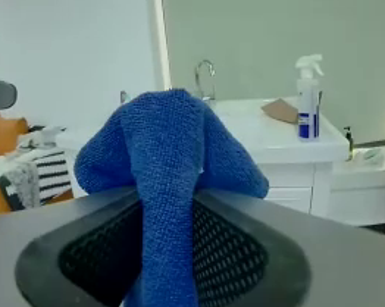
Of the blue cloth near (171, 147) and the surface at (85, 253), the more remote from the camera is the blue cloth near (171, 147).
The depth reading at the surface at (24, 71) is 1.483 metres.
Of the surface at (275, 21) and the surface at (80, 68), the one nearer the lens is the surface at (275, 21).
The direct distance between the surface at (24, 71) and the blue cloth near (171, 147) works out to 2.074 metres.
